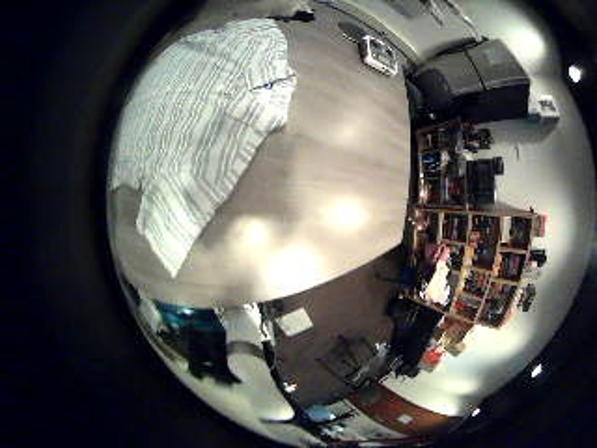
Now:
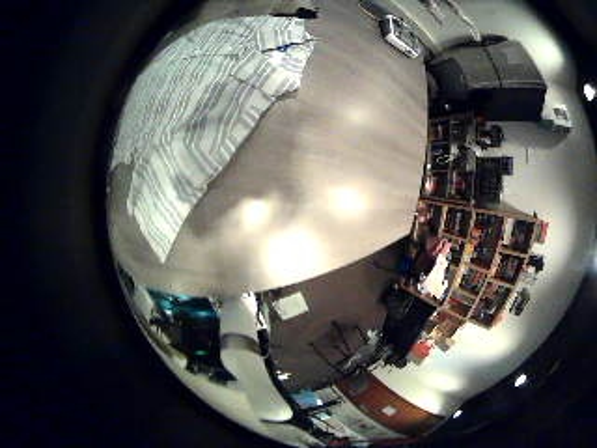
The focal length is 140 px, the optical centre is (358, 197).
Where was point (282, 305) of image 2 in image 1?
[286, 321]
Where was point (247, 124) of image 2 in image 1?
[244, 158]
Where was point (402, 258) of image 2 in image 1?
[403, 268]
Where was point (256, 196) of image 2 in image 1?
[258, 219]
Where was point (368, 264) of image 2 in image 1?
[370, 276]
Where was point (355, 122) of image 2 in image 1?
[340, 146]
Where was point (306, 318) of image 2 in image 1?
[311, 333]
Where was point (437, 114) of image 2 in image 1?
[424, 124]
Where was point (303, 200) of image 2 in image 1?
[298, 220]
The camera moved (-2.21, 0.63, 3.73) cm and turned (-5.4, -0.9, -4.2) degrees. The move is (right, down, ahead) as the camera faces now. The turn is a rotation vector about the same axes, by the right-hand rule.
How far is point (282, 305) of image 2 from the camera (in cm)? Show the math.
Match in image 1: (286, 321)
Lens distortion: too large to triangulate
Depth by eye ≈ 91.1 cm
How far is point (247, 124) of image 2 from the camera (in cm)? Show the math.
Match in image 1: (244, 158)
Lens distortion: too large to triangulate
Depth by eye ≈ 15.9 cm
